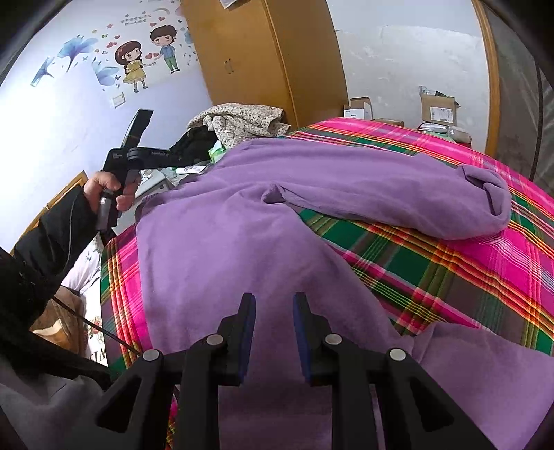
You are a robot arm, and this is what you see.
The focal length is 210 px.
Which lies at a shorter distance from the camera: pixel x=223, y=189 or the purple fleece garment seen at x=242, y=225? The purple fleece garment seen at x=242, y=225.
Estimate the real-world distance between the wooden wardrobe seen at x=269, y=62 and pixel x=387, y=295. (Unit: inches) 44.5 inches.
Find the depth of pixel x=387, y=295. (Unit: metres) 0.155 metres.
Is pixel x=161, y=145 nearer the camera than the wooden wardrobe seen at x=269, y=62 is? No.
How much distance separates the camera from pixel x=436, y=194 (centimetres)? 18.5 centimetres.
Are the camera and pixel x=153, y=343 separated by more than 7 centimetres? Yes.
